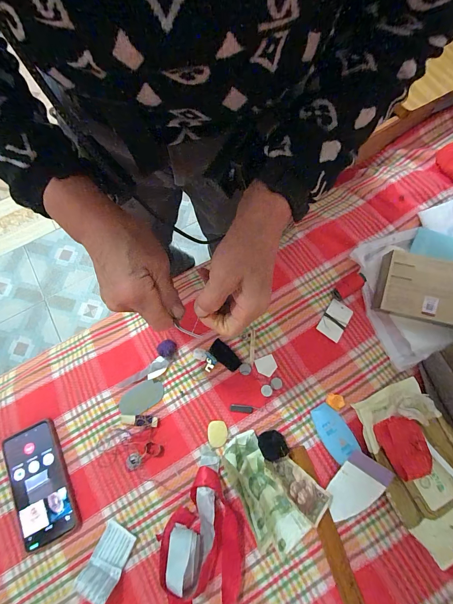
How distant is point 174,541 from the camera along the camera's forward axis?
15.32 inches

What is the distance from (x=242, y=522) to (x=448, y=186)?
0.678m

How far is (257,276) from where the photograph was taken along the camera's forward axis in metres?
0.255

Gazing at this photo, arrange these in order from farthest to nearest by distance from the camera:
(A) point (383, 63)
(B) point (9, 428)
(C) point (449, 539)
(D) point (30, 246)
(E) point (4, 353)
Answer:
(D) point (30, 246) → (E) point (4, 353) → (B) point (9, 428) → (C) point (449, 539) → (A) point (383, 63)

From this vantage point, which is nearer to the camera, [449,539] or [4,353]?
[449,539]

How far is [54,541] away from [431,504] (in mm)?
537

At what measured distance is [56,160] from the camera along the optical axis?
27.4 cm

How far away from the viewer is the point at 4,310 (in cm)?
121.4

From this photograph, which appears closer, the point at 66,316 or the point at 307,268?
the point at 307,268

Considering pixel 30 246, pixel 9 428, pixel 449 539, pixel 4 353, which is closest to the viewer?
pixel 449 539

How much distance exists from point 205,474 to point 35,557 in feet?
0.866

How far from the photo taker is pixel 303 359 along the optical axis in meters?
0.482

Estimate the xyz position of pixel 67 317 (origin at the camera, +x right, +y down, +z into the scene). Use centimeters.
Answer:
(-65.9, 6.5, 117.9)

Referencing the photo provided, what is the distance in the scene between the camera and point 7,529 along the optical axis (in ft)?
1.350

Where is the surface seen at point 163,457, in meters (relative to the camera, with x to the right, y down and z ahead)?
(-0.096, 0.236, 0.434)

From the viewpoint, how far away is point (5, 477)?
0.439 meters

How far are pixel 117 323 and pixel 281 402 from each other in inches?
12.93

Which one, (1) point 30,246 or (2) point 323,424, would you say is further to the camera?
(1) point 30,246

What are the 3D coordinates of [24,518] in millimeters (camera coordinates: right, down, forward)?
(-290, 311, 408)

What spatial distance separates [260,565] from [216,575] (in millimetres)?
61

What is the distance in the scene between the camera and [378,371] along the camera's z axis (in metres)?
0.470

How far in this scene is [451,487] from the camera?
40.6 centimetres

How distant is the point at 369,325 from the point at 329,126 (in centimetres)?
36.0
